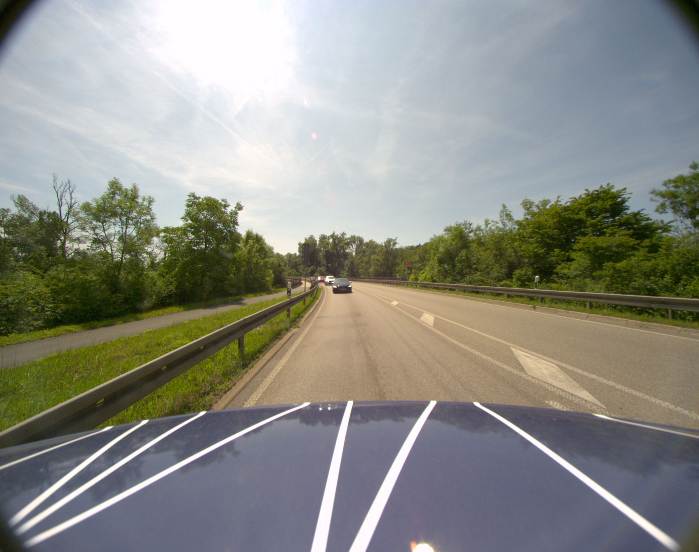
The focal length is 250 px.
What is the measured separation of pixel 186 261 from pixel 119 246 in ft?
16.7

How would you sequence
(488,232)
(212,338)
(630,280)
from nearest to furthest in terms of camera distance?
(212,338), (630,280), (488,232)

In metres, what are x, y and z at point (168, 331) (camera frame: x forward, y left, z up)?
(7.96, 5.91, -1.71)

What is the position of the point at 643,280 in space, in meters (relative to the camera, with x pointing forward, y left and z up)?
(8.82, -10.51, -0.08)

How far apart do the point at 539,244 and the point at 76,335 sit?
24635 mm

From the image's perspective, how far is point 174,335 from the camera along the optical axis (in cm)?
712

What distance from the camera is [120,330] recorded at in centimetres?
859

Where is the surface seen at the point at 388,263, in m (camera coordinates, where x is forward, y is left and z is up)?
(55.83, -8.57, 3.56)

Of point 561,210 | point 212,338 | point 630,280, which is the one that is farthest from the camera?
point 561,210

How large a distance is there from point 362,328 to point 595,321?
276 inches

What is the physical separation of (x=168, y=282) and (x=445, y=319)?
564 inches

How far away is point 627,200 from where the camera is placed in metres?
13.4

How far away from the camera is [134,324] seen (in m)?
9.54

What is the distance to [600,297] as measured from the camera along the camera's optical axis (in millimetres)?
9265

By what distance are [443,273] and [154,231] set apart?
72.6ft

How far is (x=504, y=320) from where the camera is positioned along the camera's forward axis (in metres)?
8.34

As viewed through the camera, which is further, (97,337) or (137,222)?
(137,222)

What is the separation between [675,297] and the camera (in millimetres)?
8076

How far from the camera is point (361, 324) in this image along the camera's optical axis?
855 cm

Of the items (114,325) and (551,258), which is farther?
(551,258)

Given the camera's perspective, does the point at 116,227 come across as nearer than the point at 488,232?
Yes

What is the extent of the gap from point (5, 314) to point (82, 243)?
491 cm

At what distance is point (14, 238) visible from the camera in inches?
1934
